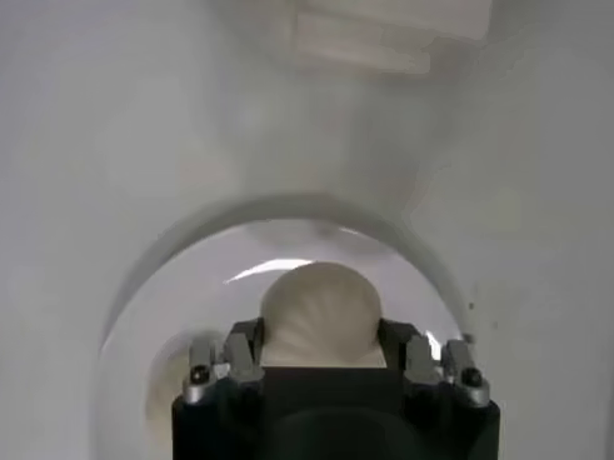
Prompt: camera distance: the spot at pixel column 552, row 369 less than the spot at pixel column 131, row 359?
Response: no

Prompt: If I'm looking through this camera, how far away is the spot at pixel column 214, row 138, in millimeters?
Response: 358 mm or so.

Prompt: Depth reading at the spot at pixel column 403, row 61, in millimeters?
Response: Maybe 375 mm.

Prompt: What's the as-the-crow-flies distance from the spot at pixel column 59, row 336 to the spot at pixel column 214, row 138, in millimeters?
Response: I get 216 mm.

